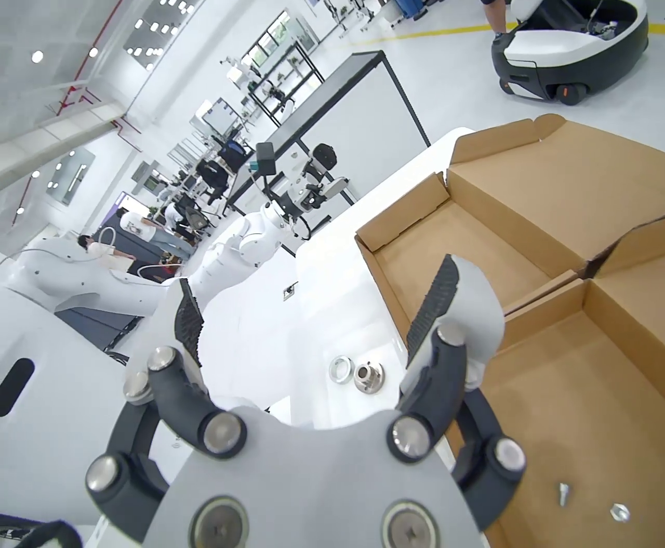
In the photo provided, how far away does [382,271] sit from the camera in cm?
53.1

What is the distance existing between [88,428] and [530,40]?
7.230 feet

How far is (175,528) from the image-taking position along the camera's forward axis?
0.141ft

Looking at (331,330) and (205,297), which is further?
(205,297)

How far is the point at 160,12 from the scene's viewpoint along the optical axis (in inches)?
174.38

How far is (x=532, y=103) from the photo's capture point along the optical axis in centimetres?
136.3

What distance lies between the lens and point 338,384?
17.87 inches

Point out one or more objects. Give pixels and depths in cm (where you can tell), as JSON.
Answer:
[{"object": "small bolt", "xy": [562, 493], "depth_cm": 20.3}, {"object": "flanged hub", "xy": [369, 377], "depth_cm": 39.7}, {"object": "nut", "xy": [620, 511]}]

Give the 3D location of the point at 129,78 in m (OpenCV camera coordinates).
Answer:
(-3.889, -3.857, 4.950)

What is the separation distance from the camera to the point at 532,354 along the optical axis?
29.1 centimetres

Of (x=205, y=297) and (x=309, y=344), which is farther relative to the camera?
(x=205, y=297)

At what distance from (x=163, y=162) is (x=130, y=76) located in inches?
69.77

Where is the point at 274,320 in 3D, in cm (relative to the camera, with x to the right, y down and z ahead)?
(-36.0, 46.0, 204.0)

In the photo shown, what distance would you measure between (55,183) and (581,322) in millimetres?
7403

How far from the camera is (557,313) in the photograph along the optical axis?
278 mm

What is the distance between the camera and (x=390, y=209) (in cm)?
53.4

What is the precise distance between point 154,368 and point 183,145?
21.683ft

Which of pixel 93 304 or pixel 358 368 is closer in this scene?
pixel 358 368
